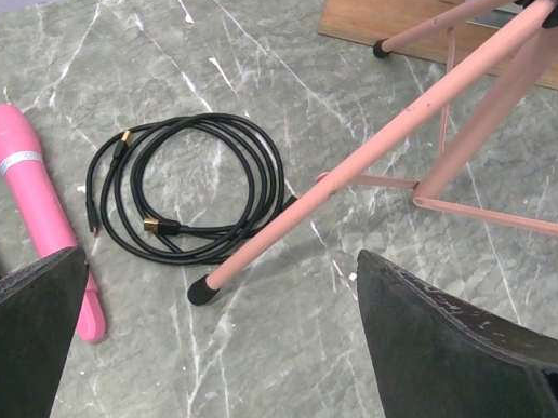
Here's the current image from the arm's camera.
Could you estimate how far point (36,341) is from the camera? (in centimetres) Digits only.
10.9

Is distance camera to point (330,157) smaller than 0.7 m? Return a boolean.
True

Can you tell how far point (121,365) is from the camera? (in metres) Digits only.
0.358

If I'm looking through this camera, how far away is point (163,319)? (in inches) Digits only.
15.0

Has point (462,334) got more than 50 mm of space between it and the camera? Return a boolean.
True

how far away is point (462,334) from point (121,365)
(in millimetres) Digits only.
330

